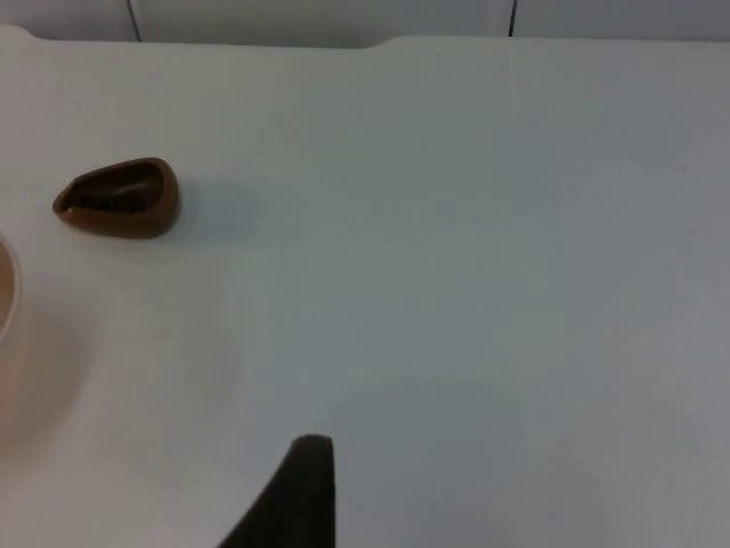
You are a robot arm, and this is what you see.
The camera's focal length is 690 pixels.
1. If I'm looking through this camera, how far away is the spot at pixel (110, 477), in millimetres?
417 millimetres
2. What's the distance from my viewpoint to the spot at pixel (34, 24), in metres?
0.755 metres
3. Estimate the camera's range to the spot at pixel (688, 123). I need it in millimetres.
629 millimetres
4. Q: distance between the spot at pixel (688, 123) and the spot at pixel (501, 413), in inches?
14.2 inches
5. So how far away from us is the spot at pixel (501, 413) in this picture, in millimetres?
440 millimetres
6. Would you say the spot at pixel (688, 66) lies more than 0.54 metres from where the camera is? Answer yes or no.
yes
